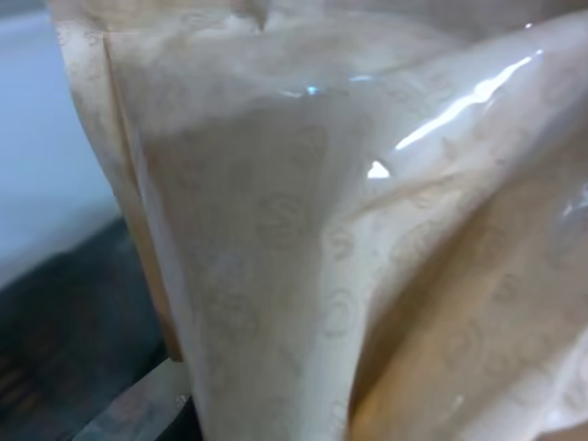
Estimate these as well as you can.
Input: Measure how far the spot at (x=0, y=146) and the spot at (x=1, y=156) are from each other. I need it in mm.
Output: I get 11 mm.
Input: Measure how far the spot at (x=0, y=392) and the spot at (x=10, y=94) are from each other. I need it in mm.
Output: I get 296 mm.
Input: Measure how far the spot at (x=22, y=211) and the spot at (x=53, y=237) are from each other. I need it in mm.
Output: I get 46 mm.
